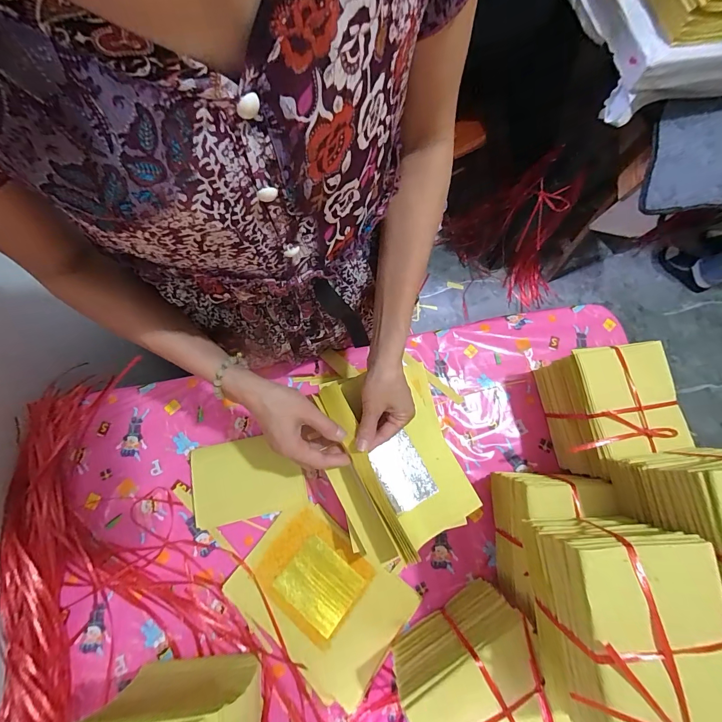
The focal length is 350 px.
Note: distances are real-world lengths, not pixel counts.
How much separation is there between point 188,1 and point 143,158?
0.228 ft

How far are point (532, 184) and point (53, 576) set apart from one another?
1.393 metres

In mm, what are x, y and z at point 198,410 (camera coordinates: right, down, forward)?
(-259, 80, 566)

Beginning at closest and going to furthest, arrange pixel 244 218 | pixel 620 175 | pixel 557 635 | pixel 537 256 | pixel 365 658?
1. pixel 244 218
2. pixel 557 635
3. pixel 365 658
4. pixel 620 175
5. pixel 537 256

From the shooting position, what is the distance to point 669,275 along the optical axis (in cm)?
143.0

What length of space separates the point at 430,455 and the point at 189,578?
0.387 meters

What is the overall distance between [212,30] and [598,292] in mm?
1694

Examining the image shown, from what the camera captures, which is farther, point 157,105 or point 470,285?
point 470,285

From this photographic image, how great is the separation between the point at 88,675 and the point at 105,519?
0.206 m

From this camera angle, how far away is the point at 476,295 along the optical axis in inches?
56.68

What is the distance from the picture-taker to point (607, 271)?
1.482 metres

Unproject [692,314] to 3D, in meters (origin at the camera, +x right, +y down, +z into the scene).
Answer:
(1.291, -0.180, 1.380)

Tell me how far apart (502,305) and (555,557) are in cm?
124.8

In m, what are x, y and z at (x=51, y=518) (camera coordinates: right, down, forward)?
(-0.432, 0.219, 0.494)

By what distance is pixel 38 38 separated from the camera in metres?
0.142

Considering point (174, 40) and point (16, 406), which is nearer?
point (174, 40)

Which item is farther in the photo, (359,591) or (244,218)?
(359,591)

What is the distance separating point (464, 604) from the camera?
479mm

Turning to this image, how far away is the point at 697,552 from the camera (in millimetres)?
307

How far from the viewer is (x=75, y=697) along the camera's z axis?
1.561 ft

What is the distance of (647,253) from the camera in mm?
1484

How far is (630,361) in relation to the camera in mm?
466

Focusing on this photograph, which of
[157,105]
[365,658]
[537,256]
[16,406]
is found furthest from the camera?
[537,256]
